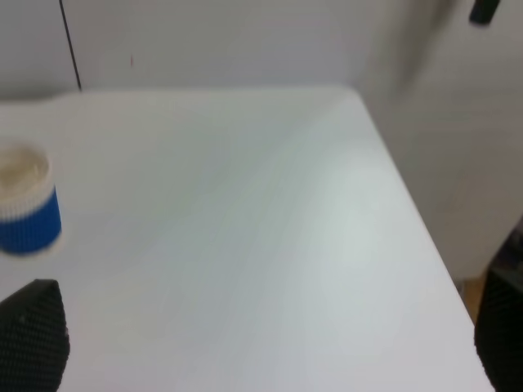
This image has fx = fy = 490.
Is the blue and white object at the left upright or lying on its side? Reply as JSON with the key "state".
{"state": "upright"}
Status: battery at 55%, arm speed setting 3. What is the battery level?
55%
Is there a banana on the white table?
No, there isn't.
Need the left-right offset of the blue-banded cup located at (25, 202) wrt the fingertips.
Left: 19.8 centimetres
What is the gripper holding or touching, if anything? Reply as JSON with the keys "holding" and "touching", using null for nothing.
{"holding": null, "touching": null}
